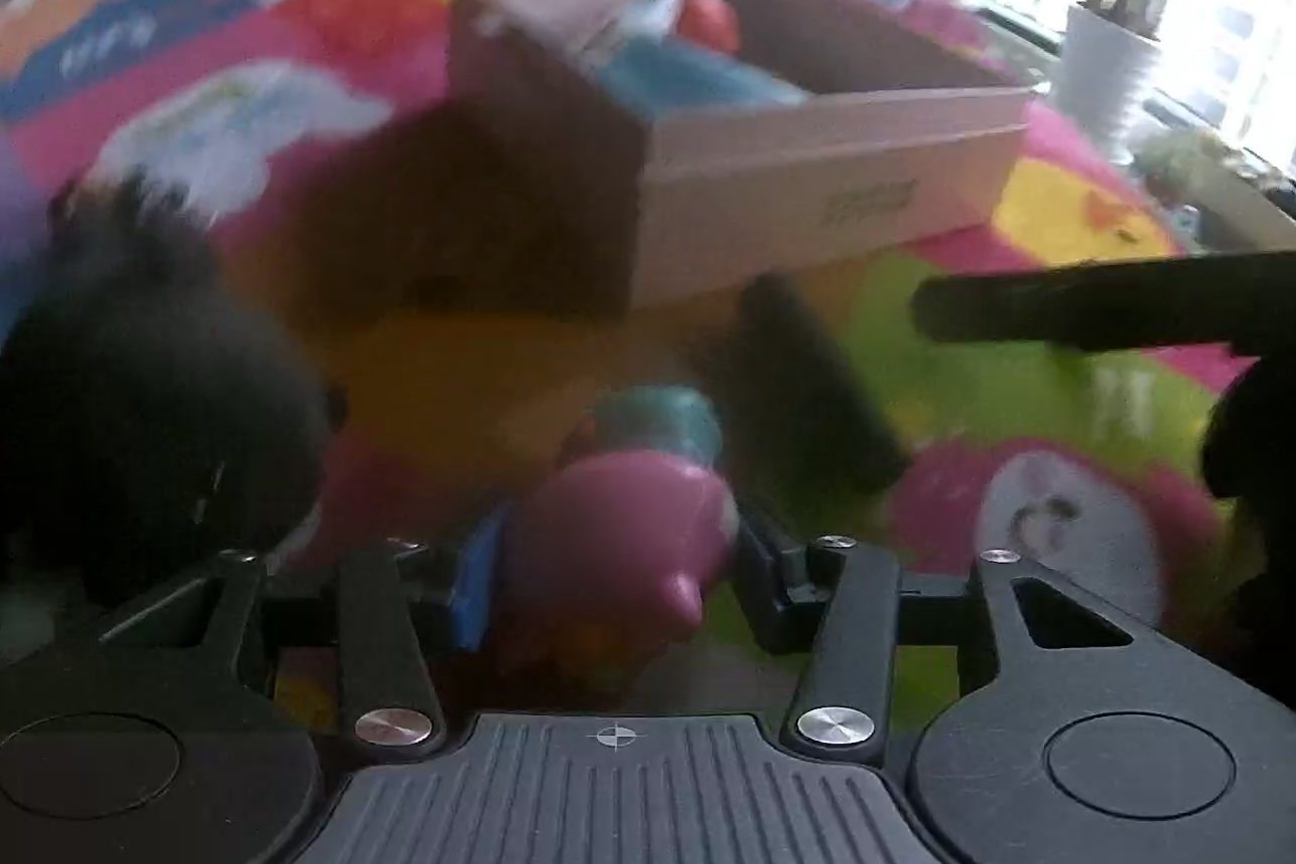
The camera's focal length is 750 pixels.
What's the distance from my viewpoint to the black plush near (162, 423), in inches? 4.6 in
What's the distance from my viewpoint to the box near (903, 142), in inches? 9.9 in
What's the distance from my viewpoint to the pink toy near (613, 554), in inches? 4.4 in
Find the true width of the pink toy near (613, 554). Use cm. 3.5 cm
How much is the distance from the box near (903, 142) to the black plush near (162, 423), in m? 0.244 m
